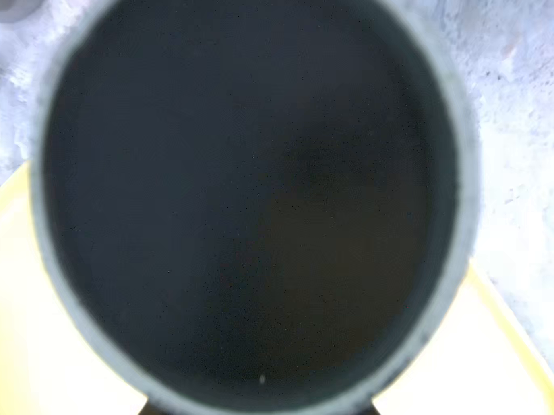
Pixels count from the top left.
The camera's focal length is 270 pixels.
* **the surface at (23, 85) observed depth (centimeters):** 15.5
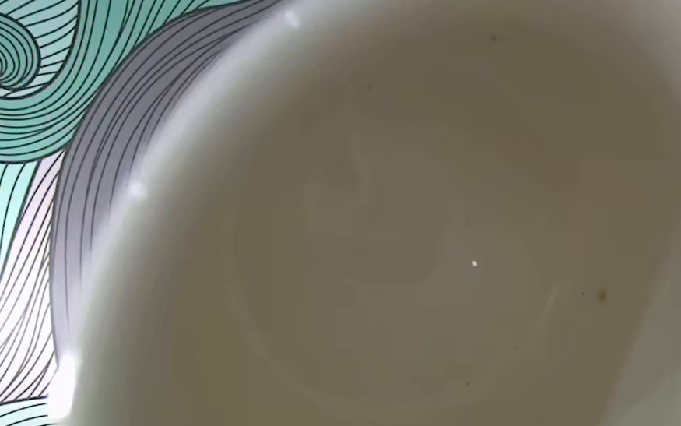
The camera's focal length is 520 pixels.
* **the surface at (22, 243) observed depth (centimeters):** 74.8
